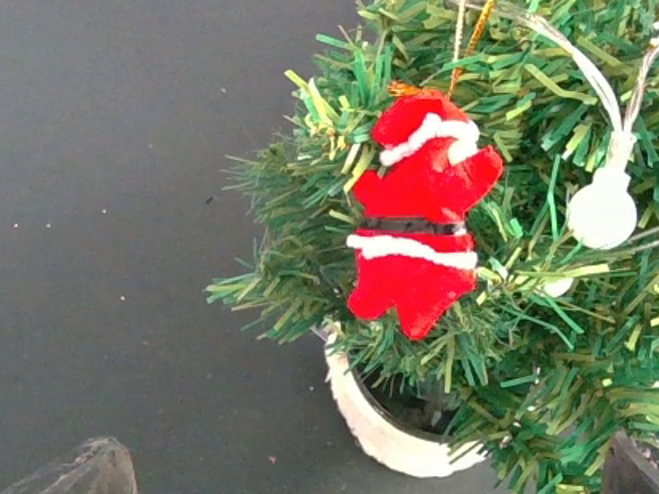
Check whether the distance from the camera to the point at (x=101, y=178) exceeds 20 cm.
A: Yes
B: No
A: Yes
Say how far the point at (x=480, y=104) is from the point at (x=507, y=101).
0.9 cm
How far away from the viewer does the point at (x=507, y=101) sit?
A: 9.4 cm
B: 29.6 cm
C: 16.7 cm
C: 16.7 cm
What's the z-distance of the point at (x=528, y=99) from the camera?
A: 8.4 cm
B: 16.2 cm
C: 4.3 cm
B: 16.2 cm
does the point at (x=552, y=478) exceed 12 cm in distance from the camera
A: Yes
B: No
A: Yes
